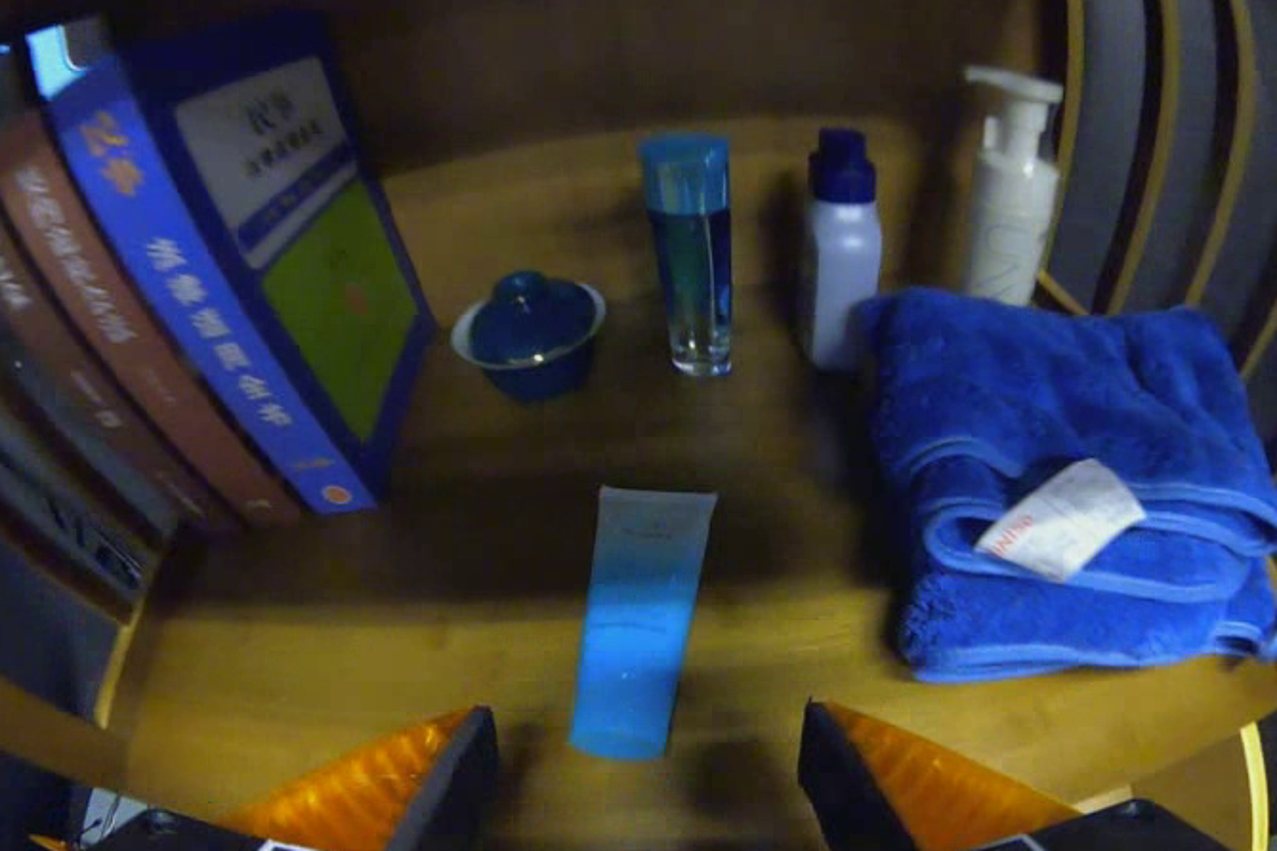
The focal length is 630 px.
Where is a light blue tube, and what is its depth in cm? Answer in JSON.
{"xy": [640, 624], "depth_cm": 22.0}
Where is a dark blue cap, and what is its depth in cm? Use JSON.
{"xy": [842, 168], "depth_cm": 22.0}
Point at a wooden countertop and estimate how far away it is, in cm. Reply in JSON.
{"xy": [310, 663], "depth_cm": 22.2}
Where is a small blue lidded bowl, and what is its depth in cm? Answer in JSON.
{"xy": [531, 332], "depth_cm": 27.6}
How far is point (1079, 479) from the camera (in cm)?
15.0
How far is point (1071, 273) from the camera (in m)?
0.295
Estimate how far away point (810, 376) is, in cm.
30.3
